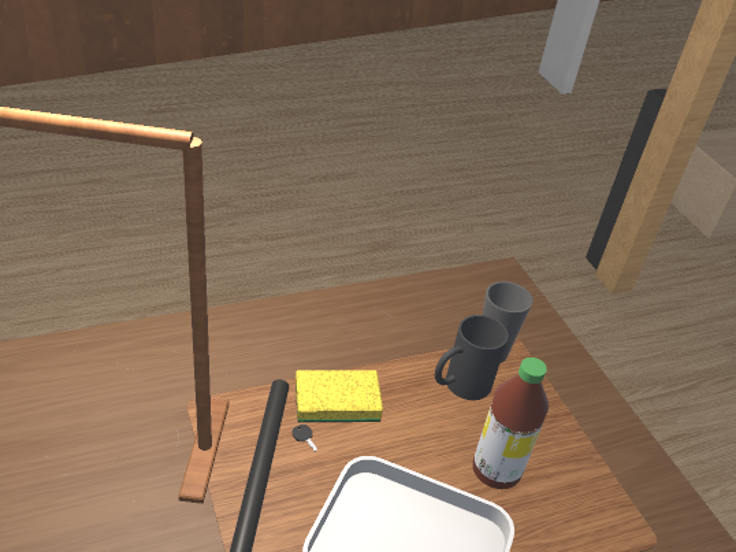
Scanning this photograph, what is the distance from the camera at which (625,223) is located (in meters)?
2.337

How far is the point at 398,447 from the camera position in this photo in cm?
106.1

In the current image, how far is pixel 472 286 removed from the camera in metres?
1.340

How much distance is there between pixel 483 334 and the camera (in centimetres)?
114.5

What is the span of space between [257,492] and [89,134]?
0.462 m

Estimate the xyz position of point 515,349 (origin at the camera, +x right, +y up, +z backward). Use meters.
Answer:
(0.225, -0.114, -1.230)

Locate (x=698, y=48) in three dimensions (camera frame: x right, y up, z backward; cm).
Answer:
(80.3, 55.1, -199.6)

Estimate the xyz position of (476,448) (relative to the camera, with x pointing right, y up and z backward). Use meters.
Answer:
(0.142, -0.225, -1.041)

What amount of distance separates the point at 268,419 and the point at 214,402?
0.085 meters

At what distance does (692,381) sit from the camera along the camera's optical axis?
7.196 ft

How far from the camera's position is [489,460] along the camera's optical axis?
1.003 meters

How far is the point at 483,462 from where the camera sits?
1014 mm

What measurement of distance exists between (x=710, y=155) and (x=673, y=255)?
0.359m

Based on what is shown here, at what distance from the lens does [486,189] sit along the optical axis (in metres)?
2.817

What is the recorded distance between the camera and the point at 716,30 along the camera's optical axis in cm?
193.8
